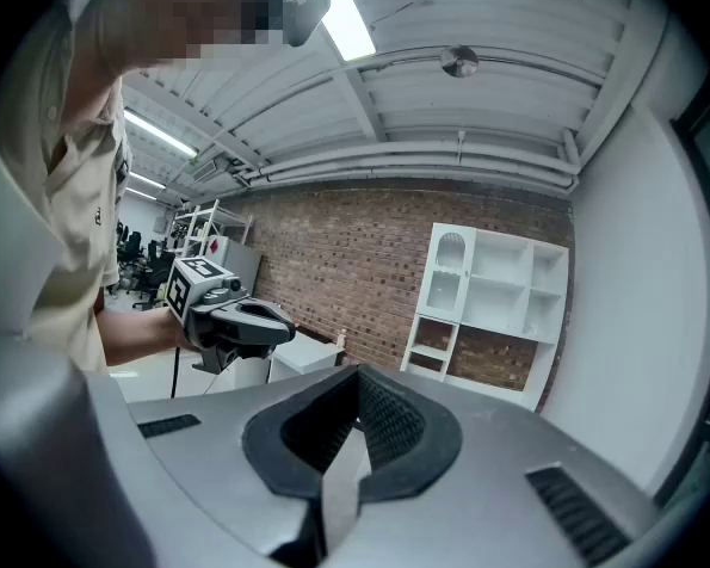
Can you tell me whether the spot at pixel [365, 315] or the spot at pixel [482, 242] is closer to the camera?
spot at pixel [482, 242]
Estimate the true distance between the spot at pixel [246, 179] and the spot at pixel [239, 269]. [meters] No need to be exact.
1.6
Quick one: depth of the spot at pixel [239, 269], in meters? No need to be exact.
2.1
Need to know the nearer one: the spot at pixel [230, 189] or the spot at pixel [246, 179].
spot at pixel [246, 179]
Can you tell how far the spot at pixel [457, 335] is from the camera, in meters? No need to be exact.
1.4
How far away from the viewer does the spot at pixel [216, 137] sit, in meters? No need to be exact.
1.7
